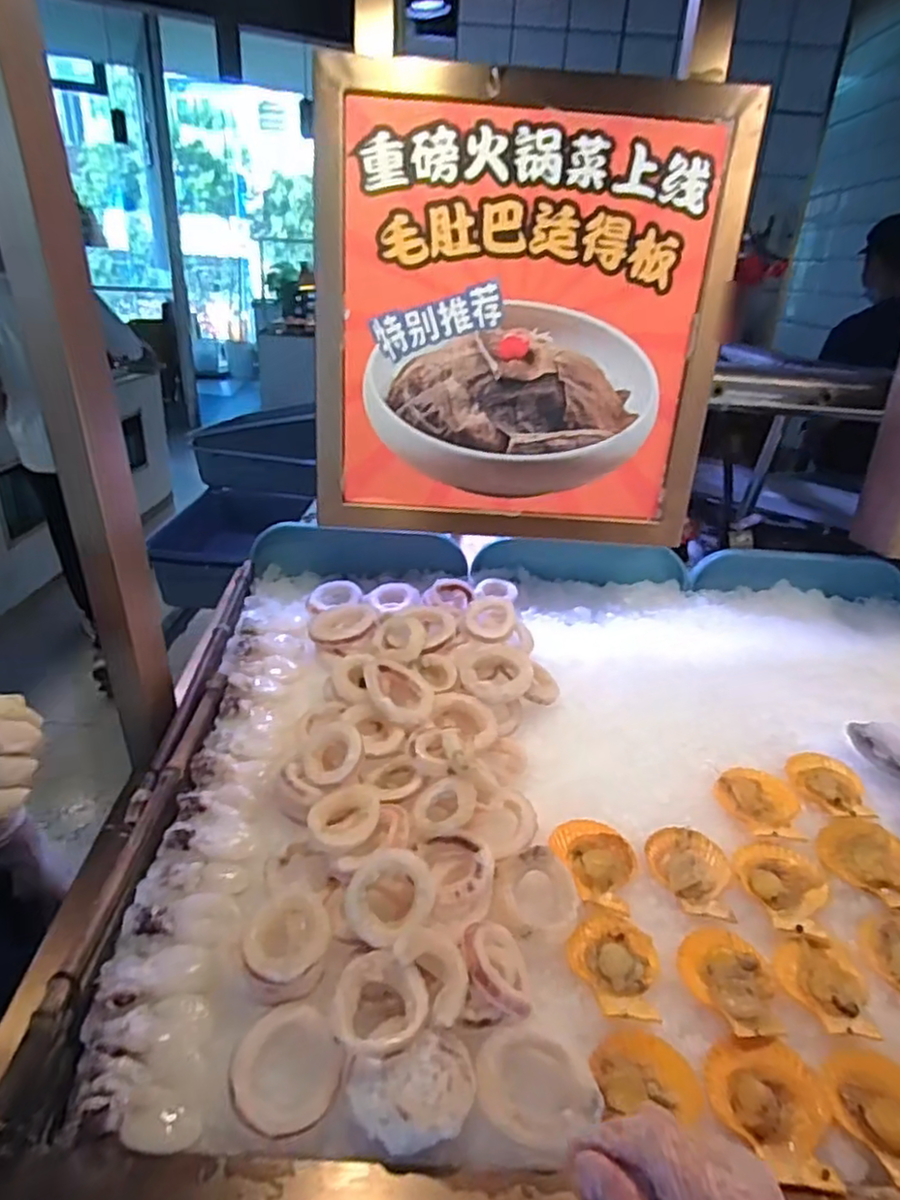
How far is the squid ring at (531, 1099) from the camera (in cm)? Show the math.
Opposite edges: (486, 1040), (582, 1134)
Actual size ≈ 7.5 cm
Size in the image = sqrt((582 - 486)^2 + (1134 - 1040)^2) = 134 px
Focal length ≈ 670 px
Distance from the camera = focal length * actual size / size in the image = 670 * 7.5 / 134 = 37.5 cm
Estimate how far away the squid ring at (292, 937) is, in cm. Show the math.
Opposite edges: (286, 892), (286, 983)
Actual size ≈ 5.7 cm
Size in the image = 983 - 892 = 91 px
Distance from the camera = focal length * actual size / size in the image = 670 * 5.7 / 91 = 42.0 cm
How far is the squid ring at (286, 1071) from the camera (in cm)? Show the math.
Opposite edges: (287, 1004), (287, 1137)
Actual size ≈ 7.5 cm
Size in the image = 1137 - 1004 = 133 px
Distance from the camera = focal length * actual size / size in the image = 670 * 7.5 / 133 = 37.8 cm
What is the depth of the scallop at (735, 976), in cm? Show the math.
Opposite edges: (682, 941), (780, 1033)
Actual size ≈ 8.8 cm
Size in the image = sqrt((780 - 682)^2 + (1033 - 941)^2) = 134 px
Distance from the camera = focal length * actual size / size in the image = 670 * 8.8 / 134 = 44.0 cm
